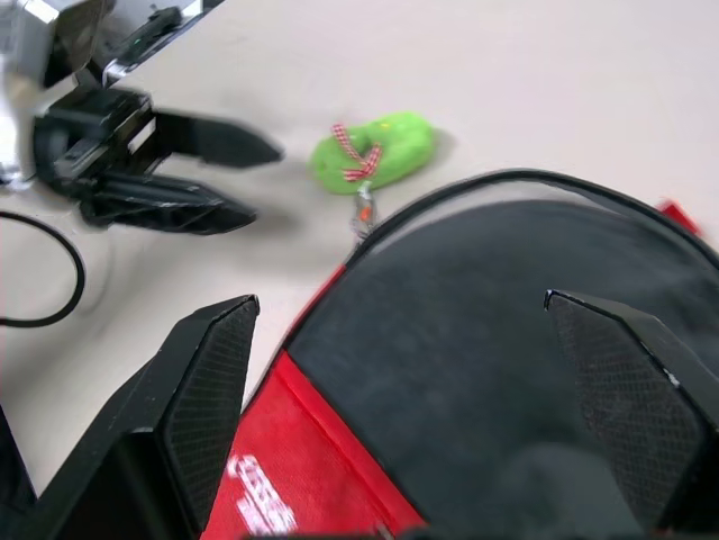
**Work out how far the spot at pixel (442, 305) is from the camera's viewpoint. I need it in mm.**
About 200 mm.

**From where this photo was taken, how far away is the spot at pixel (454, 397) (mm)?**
About 174 mm.

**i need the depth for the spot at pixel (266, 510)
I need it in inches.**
About 6.4 in.

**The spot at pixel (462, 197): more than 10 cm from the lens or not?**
Yes.

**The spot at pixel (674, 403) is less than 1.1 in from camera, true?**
No.

